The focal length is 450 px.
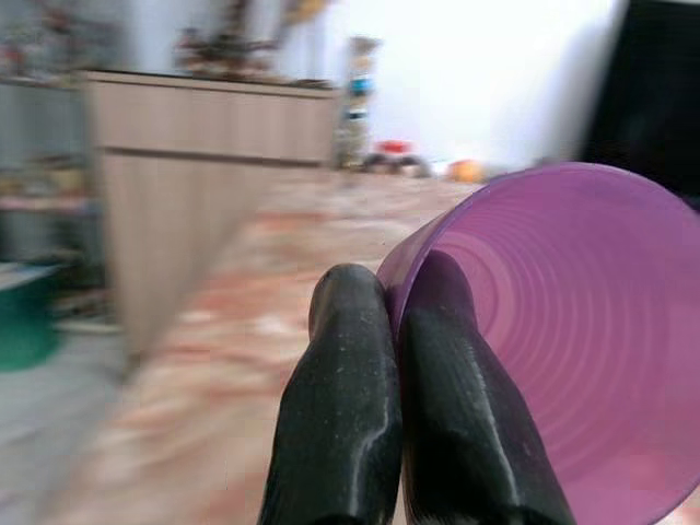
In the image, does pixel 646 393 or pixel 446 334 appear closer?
pixel 446 334

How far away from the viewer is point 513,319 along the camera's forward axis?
14.8 centimetres

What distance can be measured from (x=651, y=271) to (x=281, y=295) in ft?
1.17

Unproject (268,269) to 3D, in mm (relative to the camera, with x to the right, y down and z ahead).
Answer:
(-92, 10, 490)

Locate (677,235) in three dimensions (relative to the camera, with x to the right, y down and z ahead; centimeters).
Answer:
(7.2, -0.5, 9.6)

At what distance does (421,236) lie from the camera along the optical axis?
0.294 ft

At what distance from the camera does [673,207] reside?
3.48 inches

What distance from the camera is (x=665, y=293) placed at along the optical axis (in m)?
0.11

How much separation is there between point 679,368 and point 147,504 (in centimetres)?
23.9

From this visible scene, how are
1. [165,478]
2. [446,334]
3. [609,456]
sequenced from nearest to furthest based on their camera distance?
1. [446,334]
2. [609,456]
3. [165,478]

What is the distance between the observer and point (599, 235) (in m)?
0.12

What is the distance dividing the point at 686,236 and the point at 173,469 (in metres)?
0.26

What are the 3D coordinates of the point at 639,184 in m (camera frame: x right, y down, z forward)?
(0.056, -0.015, 0.084)

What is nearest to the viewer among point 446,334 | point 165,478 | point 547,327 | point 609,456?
point 446,334

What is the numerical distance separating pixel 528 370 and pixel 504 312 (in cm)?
2.0

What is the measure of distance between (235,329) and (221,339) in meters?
0.02

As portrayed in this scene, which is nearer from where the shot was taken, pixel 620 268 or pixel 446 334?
pixel 446 334

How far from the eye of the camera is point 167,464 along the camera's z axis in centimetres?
24.6

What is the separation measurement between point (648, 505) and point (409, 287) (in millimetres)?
70

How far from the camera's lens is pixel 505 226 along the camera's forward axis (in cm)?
13.0

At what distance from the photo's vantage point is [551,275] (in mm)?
135

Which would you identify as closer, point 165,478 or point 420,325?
point 420,325

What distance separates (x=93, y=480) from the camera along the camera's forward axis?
0.24 meters
